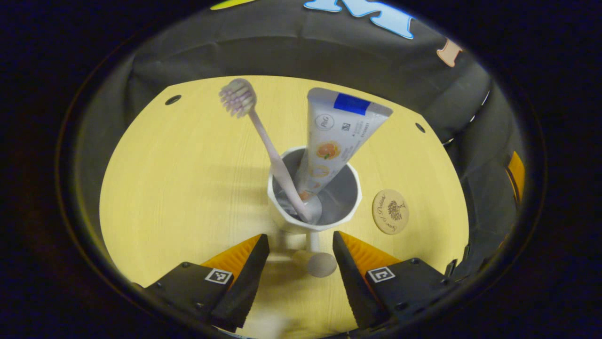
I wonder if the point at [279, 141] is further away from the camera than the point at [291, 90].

No

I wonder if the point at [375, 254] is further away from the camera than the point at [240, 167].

No

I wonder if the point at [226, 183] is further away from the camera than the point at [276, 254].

Yes

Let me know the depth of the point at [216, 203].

About 7.8 in

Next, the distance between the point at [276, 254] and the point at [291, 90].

About 18.1 in

